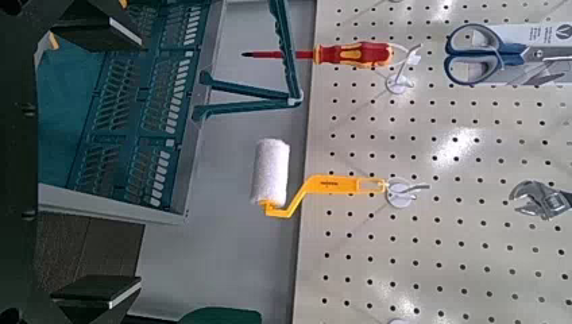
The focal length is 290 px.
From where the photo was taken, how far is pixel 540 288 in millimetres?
355

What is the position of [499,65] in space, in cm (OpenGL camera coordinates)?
(25.8, 12.0, -35.1)

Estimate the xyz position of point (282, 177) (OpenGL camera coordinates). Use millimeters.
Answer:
(-6, -16, -346)

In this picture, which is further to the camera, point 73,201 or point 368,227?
point 368,227

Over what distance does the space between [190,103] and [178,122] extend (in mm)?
26

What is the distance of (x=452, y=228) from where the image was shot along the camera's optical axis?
0.386 meters

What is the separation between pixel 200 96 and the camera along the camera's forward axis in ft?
1.109

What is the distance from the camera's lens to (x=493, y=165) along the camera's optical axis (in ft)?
1.312

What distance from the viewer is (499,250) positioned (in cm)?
37.2

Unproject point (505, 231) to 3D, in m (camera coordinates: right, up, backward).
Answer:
(0.284, -0.088, -0.376)

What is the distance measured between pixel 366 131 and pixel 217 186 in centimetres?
25.2

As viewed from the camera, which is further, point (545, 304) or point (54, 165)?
point (545, 304)

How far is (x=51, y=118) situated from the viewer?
1.016 feet

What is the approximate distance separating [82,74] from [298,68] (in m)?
0.321

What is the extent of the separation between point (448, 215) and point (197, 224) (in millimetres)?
370

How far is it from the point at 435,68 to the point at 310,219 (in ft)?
0.992

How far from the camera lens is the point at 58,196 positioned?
15.0cm

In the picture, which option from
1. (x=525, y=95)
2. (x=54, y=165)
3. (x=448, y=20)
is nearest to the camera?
(x=54, y=165)

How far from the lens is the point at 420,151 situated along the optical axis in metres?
0.418

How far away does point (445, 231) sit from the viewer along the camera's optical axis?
38.6cm

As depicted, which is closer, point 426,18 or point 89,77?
point 89,77

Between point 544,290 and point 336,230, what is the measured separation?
0.258m

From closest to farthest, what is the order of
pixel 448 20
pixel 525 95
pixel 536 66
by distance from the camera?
1. pixel 536 66
2. pixel 525 95
3. pixel 448 20
